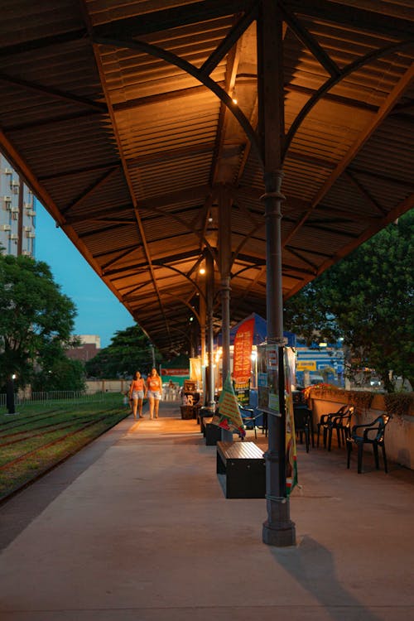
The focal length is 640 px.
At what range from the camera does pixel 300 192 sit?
40.8 feet

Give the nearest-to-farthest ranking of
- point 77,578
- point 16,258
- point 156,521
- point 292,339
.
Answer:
point 77,578, point 156,521, point 292,339, point 16,258

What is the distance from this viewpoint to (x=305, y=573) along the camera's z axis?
494cm

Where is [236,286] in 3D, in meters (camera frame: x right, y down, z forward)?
(1.11, -0.92, 24.22)

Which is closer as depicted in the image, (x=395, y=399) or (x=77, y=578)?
(x=77, y=578)

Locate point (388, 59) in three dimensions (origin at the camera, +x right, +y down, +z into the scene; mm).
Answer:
(2040, -2820, 7215)

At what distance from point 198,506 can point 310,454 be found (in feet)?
16.4

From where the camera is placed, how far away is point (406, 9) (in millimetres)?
6184

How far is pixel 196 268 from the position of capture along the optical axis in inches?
832

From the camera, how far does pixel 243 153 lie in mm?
11477

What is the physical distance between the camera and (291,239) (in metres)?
15.4

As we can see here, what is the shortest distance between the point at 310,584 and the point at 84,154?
261 inches

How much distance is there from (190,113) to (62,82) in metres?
2.59

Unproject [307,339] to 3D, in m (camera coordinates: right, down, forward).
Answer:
(4.87, 1.38, 31.12)

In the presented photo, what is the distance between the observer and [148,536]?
613 cm

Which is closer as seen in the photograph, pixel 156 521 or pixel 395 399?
pixel 156 521

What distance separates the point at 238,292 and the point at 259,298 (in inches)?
37.8

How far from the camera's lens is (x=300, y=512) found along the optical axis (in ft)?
23.4

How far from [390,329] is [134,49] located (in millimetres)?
22605

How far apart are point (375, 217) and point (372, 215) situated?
0.24 metres

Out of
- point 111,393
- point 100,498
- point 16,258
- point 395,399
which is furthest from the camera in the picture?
point 111,393

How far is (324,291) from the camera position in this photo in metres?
28.6

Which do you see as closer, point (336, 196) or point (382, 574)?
point (382, 574)
